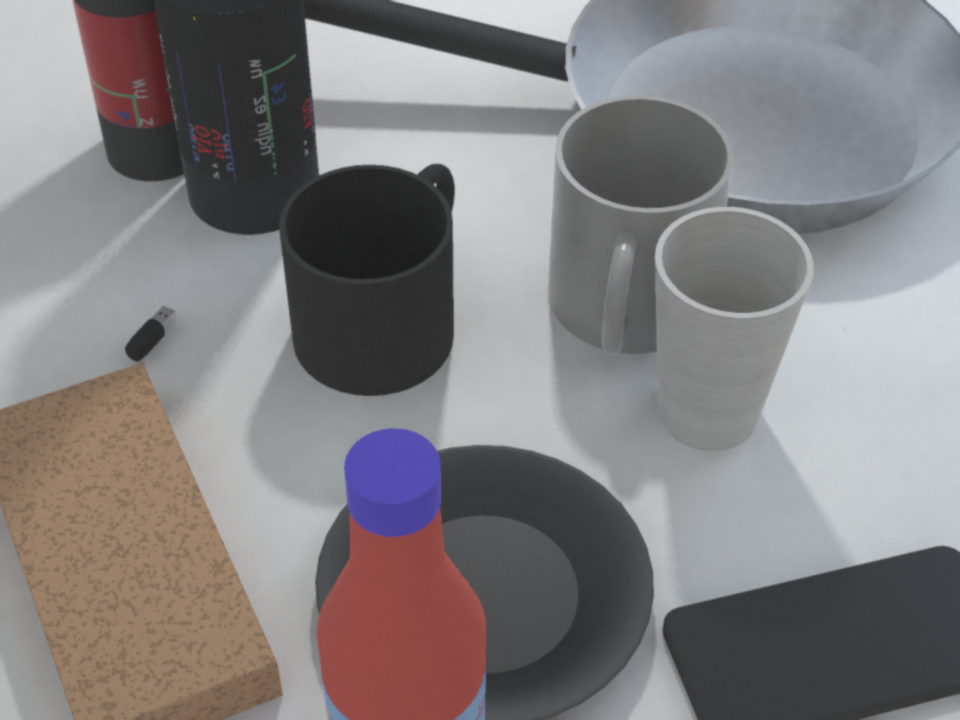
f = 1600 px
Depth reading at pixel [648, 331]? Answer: about 0.830 m
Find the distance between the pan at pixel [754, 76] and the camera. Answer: about 0.991 m
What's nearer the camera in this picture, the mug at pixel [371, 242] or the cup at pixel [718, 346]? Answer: the cup
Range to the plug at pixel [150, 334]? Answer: about 0.834 m
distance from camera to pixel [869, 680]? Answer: about 0.703 m
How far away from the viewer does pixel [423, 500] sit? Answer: about 0.494 m
